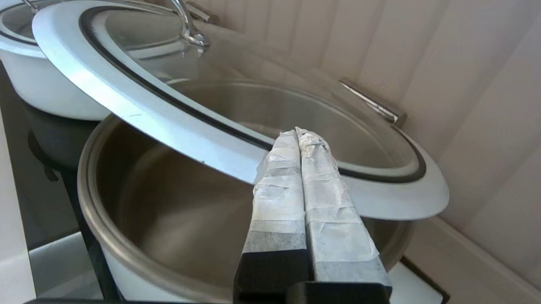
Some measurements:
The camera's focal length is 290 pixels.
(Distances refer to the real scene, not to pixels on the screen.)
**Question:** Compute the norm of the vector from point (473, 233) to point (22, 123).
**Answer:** 65.8 cm

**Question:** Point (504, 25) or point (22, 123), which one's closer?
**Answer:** point (504, 25)

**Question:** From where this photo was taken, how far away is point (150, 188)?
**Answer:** 34.0 cm

